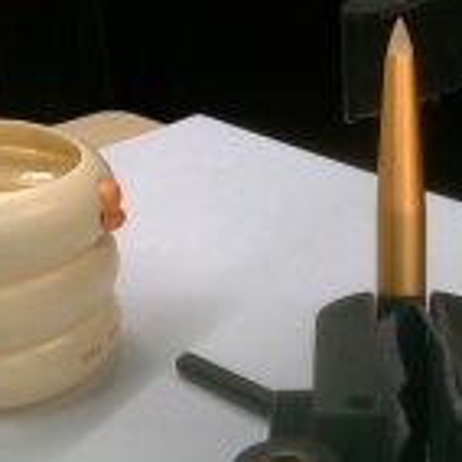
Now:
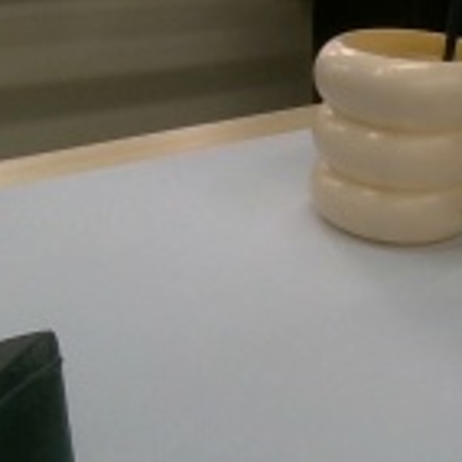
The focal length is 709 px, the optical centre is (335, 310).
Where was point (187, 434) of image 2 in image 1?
out of view
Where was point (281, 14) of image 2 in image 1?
out of view
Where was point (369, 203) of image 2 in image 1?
out of view
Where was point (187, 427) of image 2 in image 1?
out of view
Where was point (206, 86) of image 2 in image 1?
out of view
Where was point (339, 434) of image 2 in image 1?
out of view
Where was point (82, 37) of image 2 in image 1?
out of view
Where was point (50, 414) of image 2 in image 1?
on the gripper
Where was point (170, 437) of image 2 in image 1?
out of view
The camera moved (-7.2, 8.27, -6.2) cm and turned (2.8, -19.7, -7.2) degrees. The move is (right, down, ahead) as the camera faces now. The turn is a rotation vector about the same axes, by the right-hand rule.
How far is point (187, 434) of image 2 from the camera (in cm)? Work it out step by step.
In image 1: out of view, so can't triangulate
Depth by eye ≈ 25.4 cm
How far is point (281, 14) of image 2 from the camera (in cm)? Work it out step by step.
In image 1: out of view, so can't triangulate
Depth by eye ≈ 181.7 cm
